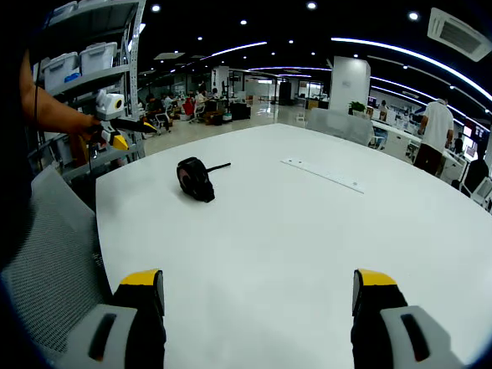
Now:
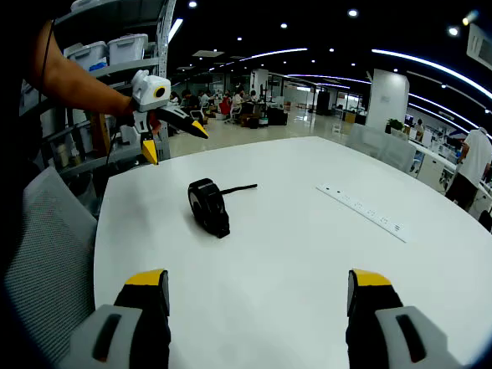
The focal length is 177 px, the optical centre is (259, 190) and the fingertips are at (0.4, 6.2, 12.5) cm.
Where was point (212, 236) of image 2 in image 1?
[201, 202]
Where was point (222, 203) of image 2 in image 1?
[207, 175]
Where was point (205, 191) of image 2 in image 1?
[193, 165]
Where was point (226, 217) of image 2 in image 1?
[210, 186]
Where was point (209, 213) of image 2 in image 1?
[197, 182]
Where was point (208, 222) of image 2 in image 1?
[197, 190]
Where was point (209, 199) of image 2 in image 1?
[196, 171]
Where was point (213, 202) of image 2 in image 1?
[200, 173]
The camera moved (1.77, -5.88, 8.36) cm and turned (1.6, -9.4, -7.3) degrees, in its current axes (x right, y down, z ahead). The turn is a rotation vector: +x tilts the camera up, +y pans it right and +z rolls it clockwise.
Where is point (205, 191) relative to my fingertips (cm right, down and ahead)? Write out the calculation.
Match in image 1: (193, 165)
Lens distortion: too large to triangulate
Estimated depth ~ 29.2 cm
Right of the camera ~ -9.2 cm
Down from the camera ~ 0.2 cm
From the fingertips = (right, down, depth) - fingertips = (-9.2, 0.2, 29.2) - (0.4, 6.2, 12.5) = (-9.6, -6.0, 16.7) cm
Between the fingers? no
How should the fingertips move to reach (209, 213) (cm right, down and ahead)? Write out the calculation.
Match in image 1: (197, 182)
Lens distortion: small
Corrected for the turn = (197, 182) rotated by (-1.6, 9.4, 7.3) degrees = (229, 181)
Parallax in y = 181 - 213 = -32 px
Pixels from centre = 181 - 190 = -9 px
Depth = (focal length * move down - pixels from centre * move ahead) / parallax = (177 * (-5.88) - (-9) * 8.36) / (-32) = (-1040.76 - (-75.24)) / (-32) = -965.52 / (-32) = 30.2 cm
Right of the camera ~ -8.7 cm
Down from the camera ~ 4.2 cm
From the fingertips = (right, down, depth) - fingertips = (-8.7, 4.2, 30.2) - (0.4, 6.2, 12.5) = (-9.1, -2.0, 17.7) cm
Between the fingers? no
